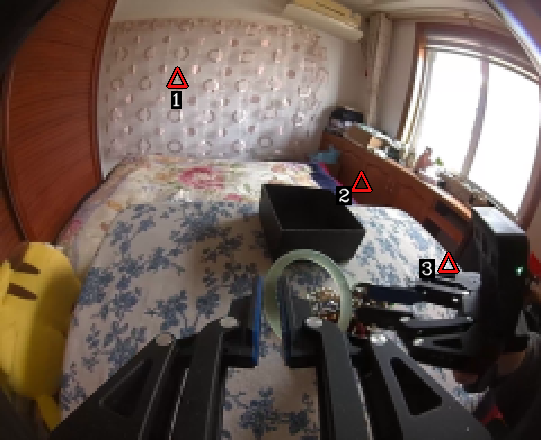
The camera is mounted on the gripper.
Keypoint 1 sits 1.4 m from the camera.
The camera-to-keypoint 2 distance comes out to 1.7 m.
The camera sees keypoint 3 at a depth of 0.3 m.
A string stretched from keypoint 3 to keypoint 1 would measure 2.2 m.
